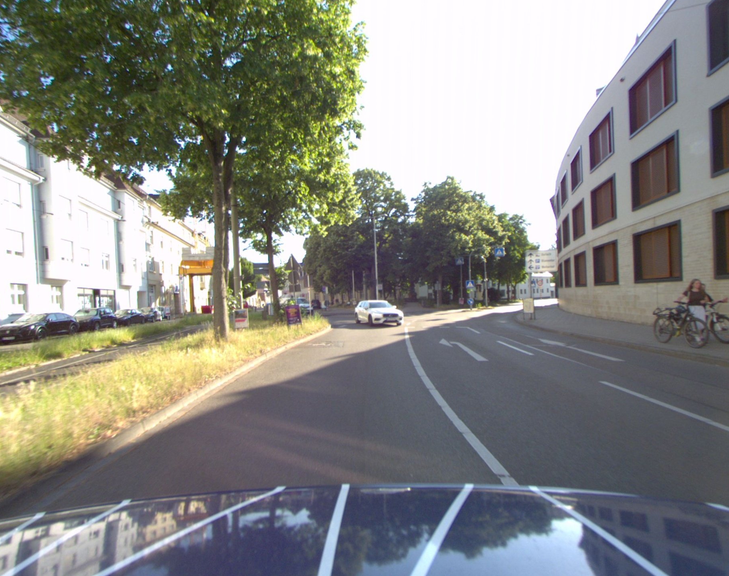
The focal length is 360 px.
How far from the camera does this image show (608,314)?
18.6 meters

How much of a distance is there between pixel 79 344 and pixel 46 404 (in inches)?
376

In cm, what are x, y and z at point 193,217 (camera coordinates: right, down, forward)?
(-895, -364, 1862)

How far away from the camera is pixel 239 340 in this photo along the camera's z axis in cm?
1122

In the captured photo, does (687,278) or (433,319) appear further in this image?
(433,319)

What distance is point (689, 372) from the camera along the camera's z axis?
26.0ft

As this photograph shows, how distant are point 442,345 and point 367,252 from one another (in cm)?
2853

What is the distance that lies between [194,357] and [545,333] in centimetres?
1393

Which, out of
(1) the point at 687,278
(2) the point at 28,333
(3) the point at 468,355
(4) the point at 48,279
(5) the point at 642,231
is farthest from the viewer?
(4) the point at 48,279

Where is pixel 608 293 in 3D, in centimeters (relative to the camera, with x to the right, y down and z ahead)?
(1183, 32, 1849)

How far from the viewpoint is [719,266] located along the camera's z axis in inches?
445

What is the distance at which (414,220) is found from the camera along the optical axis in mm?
50469

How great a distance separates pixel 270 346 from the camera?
11.4 metres

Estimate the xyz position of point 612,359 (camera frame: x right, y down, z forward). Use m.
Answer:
(6.30, 1.84, 9.65)

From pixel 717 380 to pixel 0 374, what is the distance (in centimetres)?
1577

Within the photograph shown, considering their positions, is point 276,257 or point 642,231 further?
point 276,257

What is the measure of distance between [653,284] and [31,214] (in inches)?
1378

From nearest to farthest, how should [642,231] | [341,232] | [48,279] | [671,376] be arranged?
[671,376] < [642,231] < [48,279] < [341,232]

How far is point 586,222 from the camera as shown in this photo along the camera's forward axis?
70.4 ft

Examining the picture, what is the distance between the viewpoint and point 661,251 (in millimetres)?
14411

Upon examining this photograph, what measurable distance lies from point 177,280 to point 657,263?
55482mm

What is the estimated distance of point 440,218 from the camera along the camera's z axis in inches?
1733

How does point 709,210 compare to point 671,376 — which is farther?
point 709,210
